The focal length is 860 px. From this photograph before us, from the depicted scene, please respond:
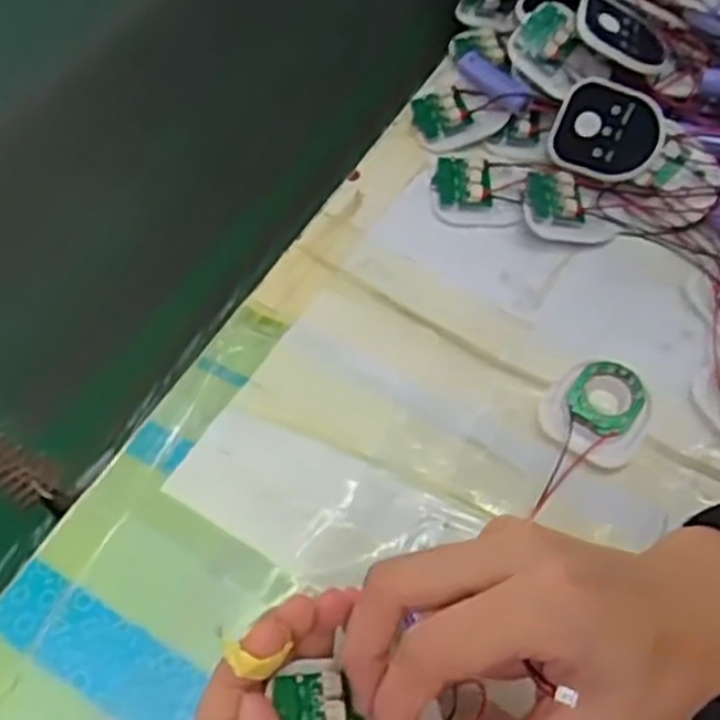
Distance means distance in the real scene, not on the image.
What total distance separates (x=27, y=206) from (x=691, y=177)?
0.435 metres

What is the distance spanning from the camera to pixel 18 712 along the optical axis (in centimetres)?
33.2

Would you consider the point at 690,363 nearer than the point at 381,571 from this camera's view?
No

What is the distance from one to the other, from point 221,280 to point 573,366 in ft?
0.890

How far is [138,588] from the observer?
0.357 m

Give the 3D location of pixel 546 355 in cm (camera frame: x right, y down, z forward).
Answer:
(9.3, -0.2, 43.1)

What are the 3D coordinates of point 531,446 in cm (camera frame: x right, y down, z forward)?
(8.0, 4.0, 40.2)

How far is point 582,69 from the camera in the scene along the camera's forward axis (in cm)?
47.6

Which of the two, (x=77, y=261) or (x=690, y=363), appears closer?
(x=690, y=363)

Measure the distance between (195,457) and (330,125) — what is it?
0.753ft

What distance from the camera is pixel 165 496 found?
0.376 m

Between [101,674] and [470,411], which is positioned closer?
[101,674]

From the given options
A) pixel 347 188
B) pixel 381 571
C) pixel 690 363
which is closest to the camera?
pixel 381 571

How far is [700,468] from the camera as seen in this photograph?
40.1 centimetres

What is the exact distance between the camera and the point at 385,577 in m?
0.268

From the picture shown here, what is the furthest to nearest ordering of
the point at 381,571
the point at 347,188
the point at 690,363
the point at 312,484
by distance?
the point at 347,188
the point at 690,363
the point at 312,484
the point at 381,571

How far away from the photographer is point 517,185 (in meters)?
0.469

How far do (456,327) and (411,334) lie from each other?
23 mm

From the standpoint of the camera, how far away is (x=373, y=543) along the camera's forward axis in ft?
1.236

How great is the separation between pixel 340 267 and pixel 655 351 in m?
0.166

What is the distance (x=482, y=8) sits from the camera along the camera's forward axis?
540 mm

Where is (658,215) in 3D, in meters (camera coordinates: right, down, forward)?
(0.160, -0.078, 0.465)

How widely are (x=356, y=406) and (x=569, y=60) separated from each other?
0.229 meters
